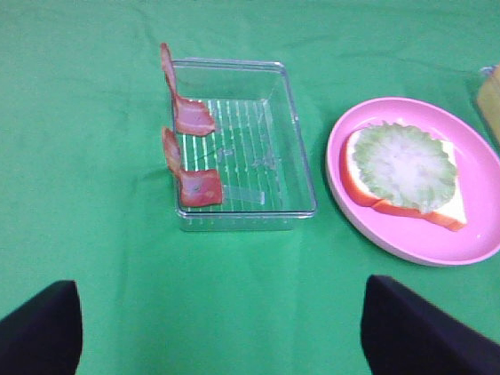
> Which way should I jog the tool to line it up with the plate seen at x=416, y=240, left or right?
right
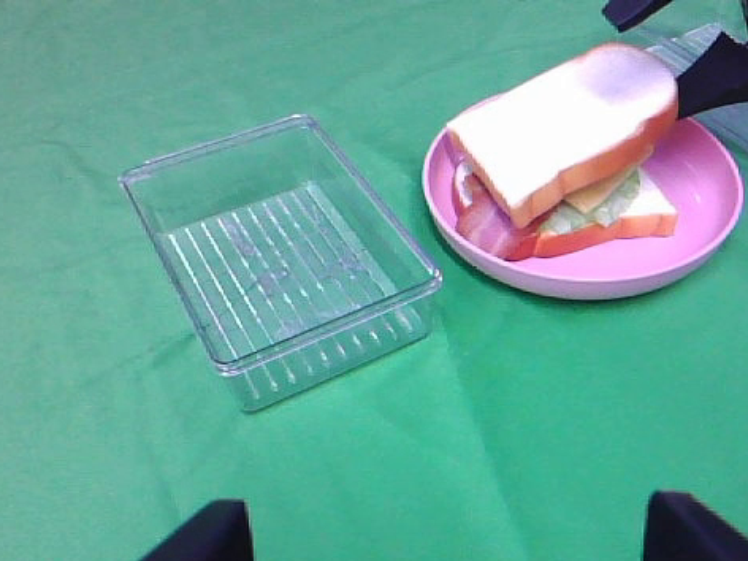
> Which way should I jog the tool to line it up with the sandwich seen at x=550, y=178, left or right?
right
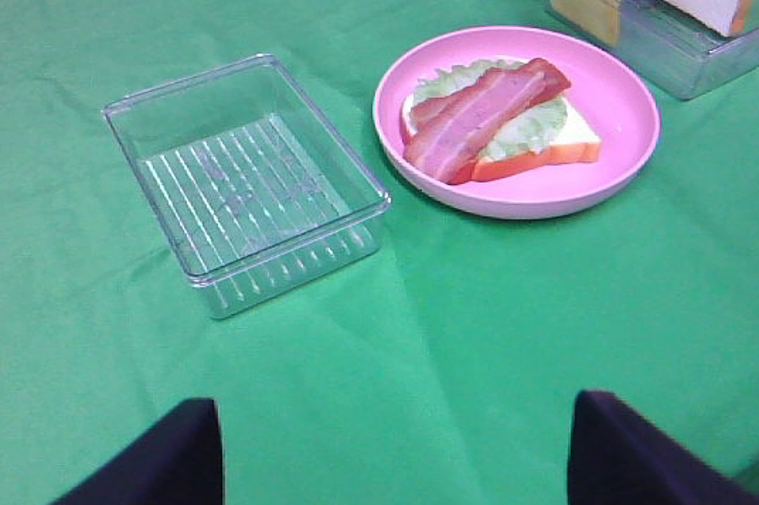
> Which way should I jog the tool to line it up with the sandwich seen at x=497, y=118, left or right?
right
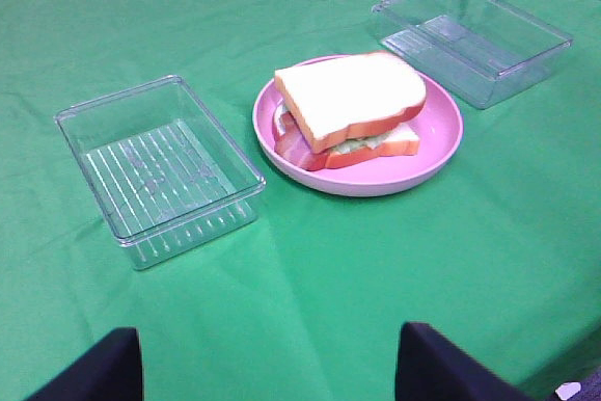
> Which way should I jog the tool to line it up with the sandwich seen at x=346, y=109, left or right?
right
